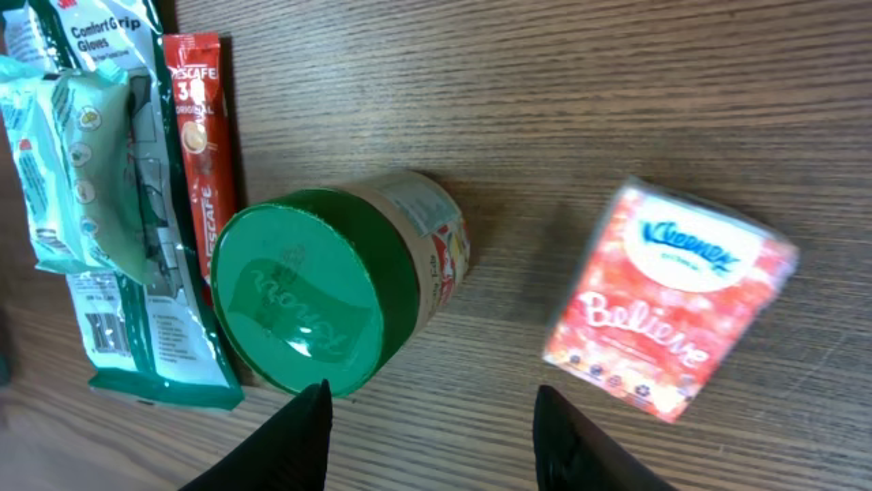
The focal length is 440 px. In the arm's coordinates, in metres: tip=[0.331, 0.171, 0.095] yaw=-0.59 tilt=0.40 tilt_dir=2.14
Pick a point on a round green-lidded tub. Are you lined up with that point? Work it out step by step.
Round green-lidded tub: pixel (341, 259)
Going straight down, the gripper lands at: (523, 264)
Gap right in the image ≈ -0.037 m
Gap up in the image ≈ 0.022 m
Image right, in the arm's axes = (cos(yaw), sin(yaw)) = (cos(-0.59), sin(-0.59)) = (0.831, -0.556)
Image up, in the arm's axes = (-sin(yaw), cos(yaw)) = (0.556, 0.831)
Move = gap right × image right + gap up × image up = -0.037 × (0.831, -0.556) + 0.022 × (0.556, 0.831) = (-0.019, 0.039) m
Goal = tip + move = (0.331, 0.171) + (-0.019, 0.039) = (0.312, 0.210) m
Length of the move = √((-0.019)² + 0.039²) = 0.043 m
Lined up (within 0.02 m)? 0.043 ≥ 0.02, so no
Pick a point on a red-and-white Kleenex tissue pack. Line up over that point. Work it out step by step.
Red-and-white Kleenex tissue pack: pixel (688, 266)
Going straight down, the gripper lands at: (523, 264)
Gap right in the image ≈ 0.057 m
Gap up in the image ≈ 0.015 m
Image right, in the arm's axes = (cos(yaw), sin(yaw)) = (cos(-0.59), sin(-0.59)) = (0.831, -0.556)
Image up, in the arm's axes = (-sin(yaw), cos(yaw)) = (0.556, 0.831)
Move = gap right × image right + gap up × image up = 0.057 × (0.831, -0.556) + 0.015 × (0.556, 0.831) = (0.056, -0.019) m
Goal = tip + move = (0.331, 0.171) + (0.056, -0.019) = (0.387, 0.152) m
Length of the move = √(0.056² + (-0.019)²) = 0.059 m
Lined up to begin with (within 0.02 m)? 0.059 ≥ 0.02, so no
